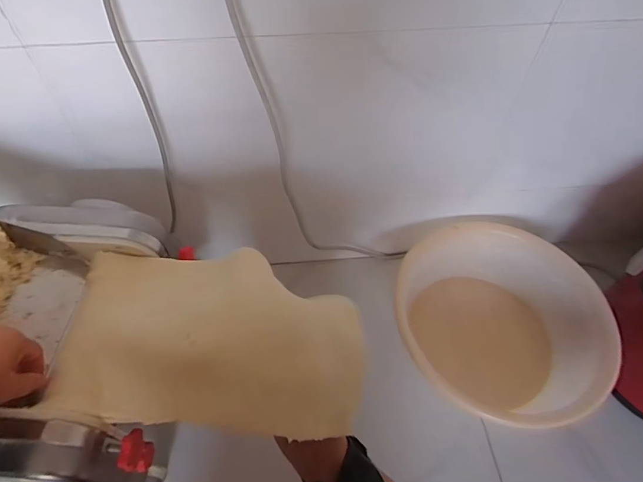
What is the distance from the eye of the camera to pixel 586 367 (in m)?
0.66

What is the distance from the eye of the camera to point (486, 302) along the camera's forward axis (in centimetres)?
75.7

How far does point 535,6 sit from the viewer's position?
0.50m

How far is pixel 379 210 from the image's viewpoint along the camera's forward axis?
764 mm

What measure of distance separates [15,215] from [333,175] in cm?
48.4

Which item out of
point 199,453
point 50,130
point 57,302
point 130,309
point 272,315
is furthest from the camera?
point 199,453

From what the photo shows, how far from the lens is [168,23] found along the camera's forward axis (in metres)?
0.50

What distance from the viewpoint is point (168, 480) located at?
62.3cm

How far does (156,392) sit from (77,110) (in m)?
0.37

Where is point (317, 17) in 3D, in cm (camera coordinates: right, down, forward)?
(-0.7, -37.9, 69.9)

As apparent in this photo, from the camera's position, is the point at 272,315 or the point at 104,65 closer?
the point at 272,315

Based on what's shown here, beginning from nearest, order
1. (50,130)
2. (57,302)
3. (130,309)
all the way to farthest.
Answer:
1. (130,309)
2. (57,302)
3. (50,130)

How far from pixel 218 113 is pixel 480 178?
1.496 ft

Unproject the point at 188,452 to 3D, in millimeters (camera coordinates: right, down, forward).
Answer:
(-207, 329, 639)

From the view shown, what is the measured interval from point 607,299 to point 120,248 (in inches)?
28.52

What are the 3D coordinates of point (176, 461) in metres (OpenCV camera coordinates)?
(-0.224, 0.340, 0.632)

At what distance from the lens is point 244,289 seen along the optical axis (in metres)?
0.38

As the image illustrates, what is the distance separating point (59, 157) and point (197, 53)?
0.24 m

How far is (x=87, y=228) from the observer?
474mm

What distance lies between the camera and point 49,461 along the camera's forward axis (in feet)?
1.15

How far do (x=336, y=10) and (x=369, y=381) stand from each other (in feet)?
2.12

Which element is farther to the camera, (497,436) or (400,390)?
(400,390)

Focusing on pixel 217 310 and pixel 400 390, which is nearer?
pixel 217 310
